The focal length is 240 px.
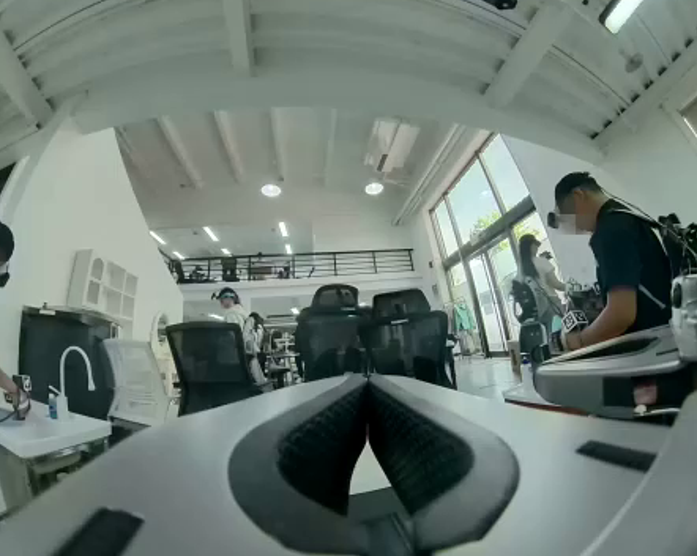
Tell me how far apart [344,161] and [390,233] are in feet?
7.808

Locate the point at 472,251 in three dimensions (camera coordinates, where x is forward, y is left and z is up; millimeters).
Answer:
(4825, -2714, 562)

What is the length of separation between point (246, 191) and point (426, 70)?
5821 millimetres

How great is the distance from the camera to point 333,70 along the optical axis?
4.202ft

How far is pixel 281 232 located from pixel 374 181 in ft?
9.452

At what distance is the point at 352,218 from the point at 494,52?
543.9cm

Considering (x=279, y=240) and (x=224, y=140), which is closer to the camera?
(x=224, y=140)

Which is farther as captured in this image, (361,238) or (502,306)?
(361,238)

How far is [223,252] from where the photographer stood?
6.259 m

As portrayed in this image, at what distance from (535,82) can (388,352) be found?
254.0 centimetres

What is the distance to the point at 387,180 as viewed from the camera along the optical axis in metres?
5.861

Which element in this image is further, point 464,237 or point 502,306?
point 464,237

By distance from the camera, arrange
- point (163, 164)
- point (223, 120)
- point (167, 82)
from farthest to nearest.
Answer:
point (163, 164) → point (223, 120) → point (167, 82)

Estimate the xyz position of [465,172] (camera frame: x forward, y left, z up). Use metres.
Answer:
(4.666, -2.627, 2.348)

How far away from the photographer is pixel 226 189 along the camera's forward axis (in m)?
5.959

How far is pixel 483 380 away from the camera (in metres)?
3.167

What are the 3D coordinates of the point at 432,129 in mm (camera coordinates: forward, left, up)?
(4260, -1753, 3096)

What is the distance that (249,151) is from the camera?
5210mm

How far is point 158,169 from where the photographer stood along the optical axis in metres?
4.963

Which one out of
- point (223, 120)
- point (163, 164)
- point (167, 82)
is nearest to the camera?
point (167, 82)

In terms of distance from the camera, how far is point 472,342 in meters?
4.966

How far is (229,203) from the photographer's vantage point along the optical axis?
601.2 cm

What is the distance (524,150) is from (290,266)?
581.3cm
